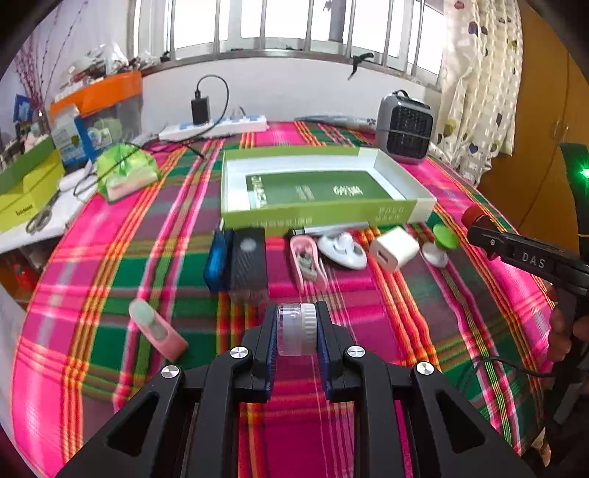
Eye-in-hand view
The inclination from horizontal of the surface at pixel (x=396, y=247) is 5 deg.
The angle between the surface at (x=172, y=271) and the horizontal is 0 deg.
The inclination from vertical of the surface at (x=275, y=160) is 7 deg.
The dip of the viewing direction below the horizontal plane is 43 deg.
